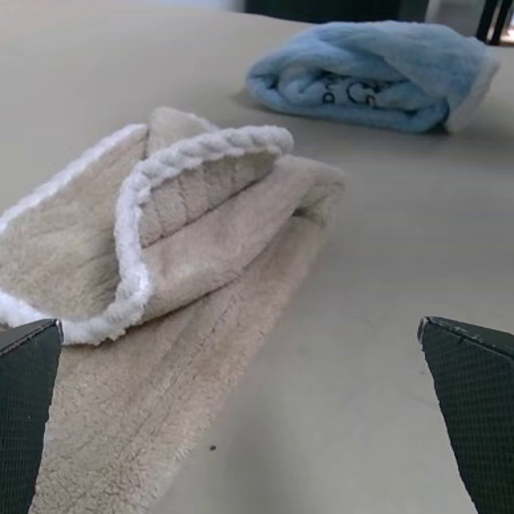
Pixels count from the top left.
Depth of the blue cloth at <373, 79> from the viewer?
Approx. 35 centimetres.
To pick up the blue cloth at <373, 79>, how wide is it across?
Approx. 7 centimetres.
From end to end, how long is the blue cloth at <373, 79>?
Approx. 15 centimetres.
